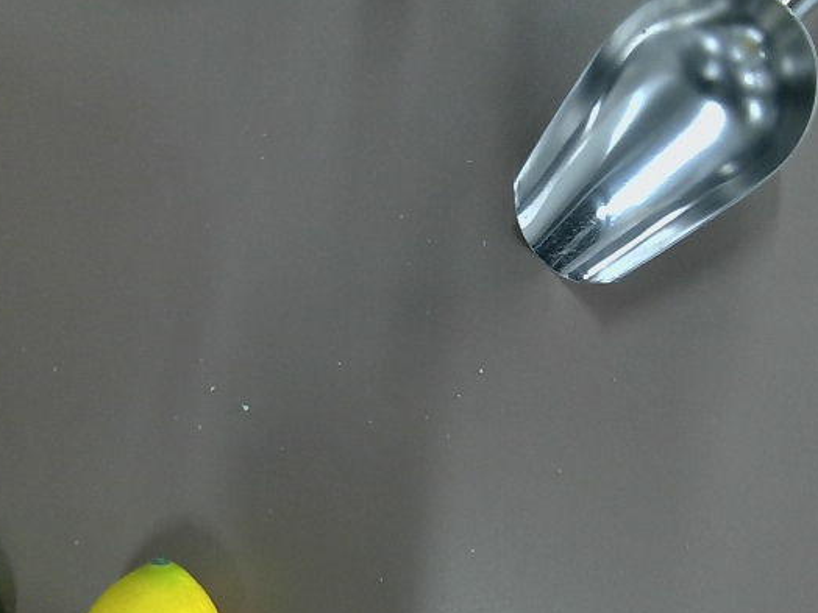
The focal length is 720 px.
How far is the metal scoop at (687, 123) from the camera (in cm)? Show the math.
Physical size ≈ 9.3 cm
Edge pixels: (606, 42), (753, 188)
Size in pixels = √((753 - 606)² + (188 - 42)²) = 207 px
Depth = focal length · physical size / size in pixels = 720 · 9.3 / 207 = 32.3 cm
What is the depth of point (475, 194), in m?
0.361
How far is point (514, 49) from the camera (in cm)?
36.4
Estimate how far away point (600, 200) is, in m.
0.337
